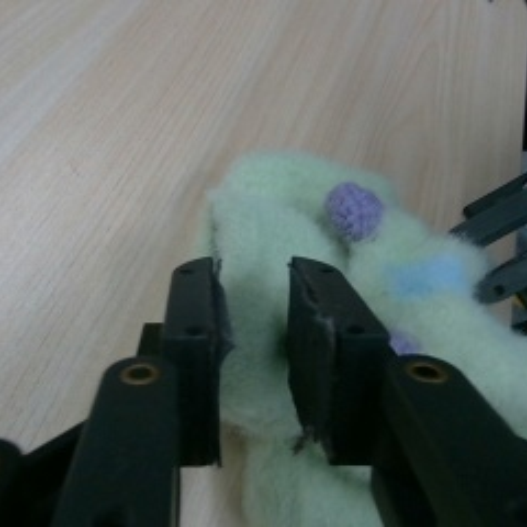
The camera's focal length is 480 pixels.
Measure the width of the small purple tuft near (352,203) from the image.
1.4 centimeters wide.
